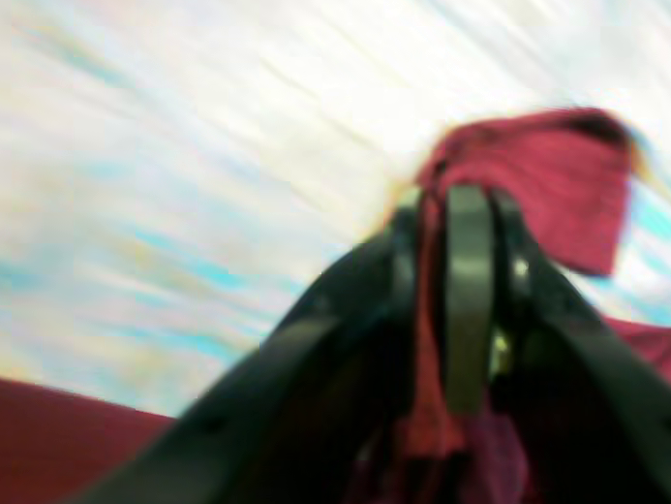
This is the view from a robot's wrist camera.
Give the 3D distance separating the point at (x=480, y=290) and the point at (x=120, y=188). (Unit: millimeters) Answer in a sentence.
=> The distance is about 133 mm.
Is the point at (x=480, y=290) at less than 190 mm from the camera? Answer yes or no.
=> yes
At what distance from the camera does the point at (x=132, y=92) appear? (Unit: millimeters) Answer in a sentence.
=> It's 193 mm away.
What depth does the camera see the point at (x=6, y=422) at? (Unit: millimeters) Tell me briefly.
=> Around 164 mm.
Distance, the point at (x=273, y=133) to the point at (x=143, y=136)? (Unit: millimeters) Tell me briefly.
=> Estimated: 41 mm.
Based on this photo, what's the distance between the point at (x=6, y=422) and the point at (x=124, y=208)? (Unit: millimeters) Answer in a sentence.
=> They're about 67 mm apart.
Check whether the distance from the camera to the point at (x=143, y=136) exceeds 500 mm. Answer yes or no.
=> no
